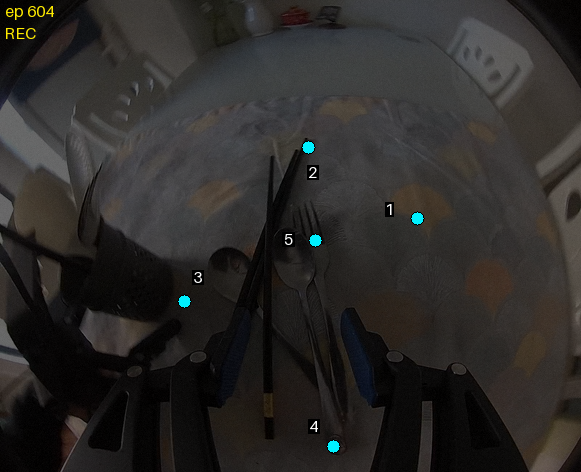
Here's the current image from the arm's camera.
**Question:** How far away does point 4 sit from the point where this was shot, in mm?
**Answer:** Roughly 121 millimetres.

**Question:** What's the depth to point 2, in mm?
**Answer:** Roughly 213 millimetres.

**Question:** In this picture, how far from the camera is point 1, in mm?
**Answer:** Roughly 168 millimetres.

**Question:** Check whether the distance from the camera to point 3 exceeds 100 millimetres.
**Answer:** Yes.

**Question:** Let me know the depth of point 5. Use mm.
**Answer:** Roughly 178 millimetres.

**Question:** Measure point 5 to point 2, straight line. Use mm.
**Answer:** Roughly 108 millimetres.

